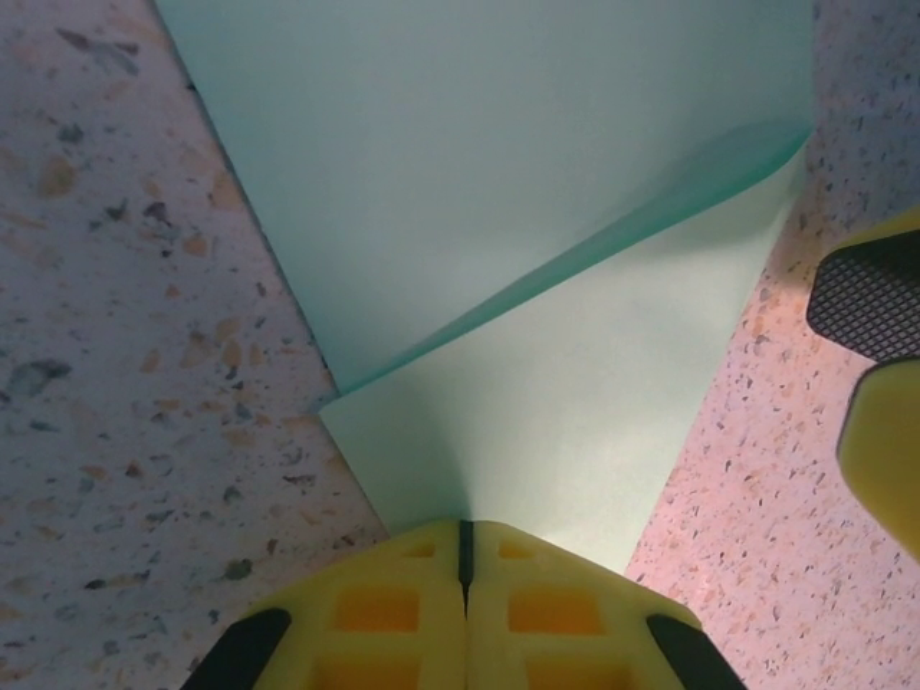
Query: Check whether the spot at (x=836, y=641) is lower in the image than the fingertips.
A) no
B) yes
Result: B
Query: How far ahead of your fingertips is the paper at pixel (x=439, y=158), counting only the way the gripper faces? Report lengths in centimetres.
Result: 1.0 centimetres
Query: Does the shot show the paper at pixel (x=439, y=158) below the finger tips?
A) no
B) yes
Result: A
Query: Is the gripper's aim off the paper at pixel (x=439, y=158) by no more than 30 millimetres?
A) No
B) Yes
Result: A
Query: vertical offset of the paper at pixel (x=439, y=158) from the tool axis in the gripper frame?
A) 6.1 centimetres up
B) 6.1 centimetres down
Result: A
